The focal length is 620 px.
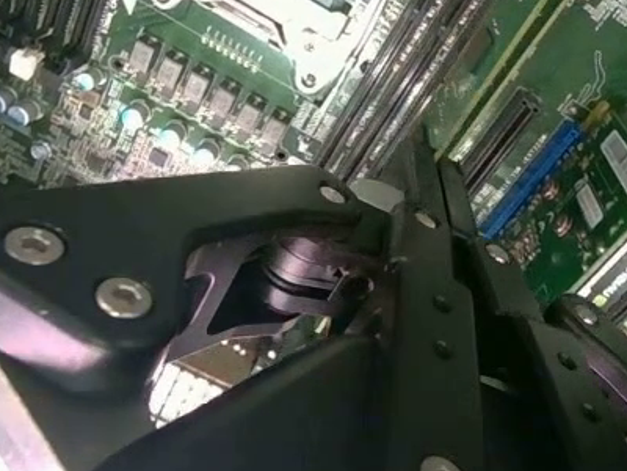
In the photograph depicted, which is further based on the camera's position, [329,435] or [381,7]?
[381,7]

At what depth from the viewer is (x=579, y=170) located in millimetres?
188

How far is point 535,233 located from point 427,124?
0.052 m

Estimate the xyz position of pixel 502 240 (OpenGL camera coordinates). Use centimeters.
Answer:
(6.7, -0.2, -21.7)

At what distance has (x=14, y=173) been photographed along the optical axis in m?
0.264

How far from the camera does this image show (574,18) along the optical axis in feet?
0.624

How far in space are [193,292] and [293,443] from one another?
0.038 m

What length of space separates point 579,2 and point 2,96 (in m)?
0.206

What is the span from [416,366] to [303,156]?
16.3cm

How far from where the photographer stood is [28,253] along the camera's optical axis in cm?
7.6

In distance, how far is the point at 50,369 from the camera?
0.073m

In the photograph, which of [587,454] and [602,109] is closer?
[587,454]

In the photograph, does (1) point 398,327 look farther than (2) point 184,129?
No

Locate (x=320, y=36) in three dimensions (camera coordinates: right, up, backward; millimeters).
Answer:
(2, 66, -205)

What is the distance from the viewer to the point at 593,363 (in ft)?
0.367

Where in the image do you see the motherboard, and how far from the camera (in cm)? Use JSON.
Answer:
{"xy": [618, 11], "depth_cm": 18.6}

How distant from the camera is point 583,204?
0.174 metres

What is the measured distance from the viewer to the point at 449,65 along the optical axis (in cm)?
20.4
